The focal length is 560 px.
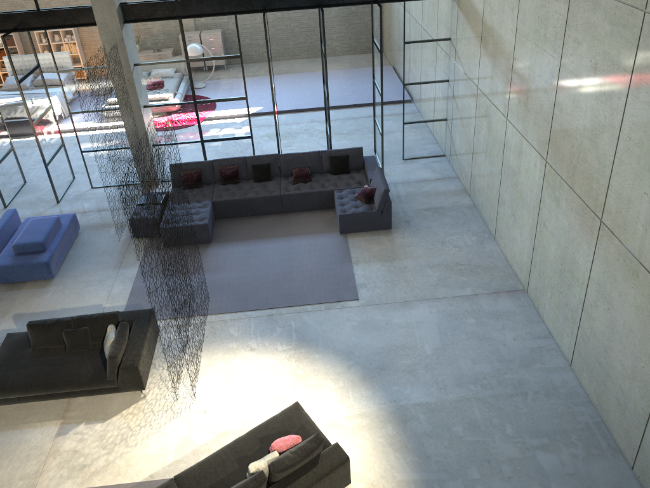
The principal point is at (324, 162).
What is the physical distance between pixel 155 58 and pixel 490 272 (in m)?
7.35

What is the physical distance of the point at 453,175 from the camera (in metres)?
11.7

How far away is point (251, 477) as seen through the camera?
211 inches

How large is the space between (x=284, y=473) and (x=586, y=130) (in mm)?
4830

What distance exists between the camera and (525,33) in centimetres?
763

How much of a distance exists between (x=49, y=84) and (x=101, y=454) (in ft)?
40.3

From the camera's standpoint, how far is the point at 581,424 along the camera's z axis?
21.2ft

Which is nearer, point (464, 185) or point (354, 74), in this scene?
point (464, 185)

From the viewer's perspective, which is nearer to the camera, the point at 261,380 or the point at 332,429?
the point at 332,429

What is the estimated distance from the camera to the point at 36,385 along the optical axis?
6.97 m

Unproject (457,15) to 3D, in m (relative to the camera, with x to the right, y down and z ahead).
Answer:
(2.53, -2.80, 10.63)

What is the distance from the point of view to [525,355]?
7.41 meters

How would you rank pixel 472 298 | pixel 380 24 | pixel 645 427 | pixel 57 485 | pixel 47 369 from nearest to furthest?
pixel 645 427, pixel 57 485, pixel 47 369, pixel 472 298, pixel 380 24

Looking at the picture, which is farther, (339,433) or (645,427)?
(339,433)

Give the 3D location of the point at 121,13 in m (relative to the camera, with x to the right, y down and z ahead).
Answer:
(-3.80, -2.78, 10.41)

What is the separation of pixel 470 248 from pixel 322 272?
256cm

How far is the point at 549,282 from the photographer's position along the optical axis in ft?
24.9

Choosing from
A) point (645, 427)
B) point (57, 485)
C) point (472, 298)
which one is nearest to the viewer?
point (645, 427)

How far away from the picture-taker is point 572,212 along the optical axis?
6768mm

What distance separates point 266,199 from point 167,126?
280 cm

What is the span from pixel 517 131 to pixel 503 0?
6.49 feet

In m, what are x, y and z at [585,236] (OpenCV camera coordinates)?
(3.04, 0.86, 6.50)

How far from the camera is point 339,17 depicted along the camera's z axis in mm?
18729
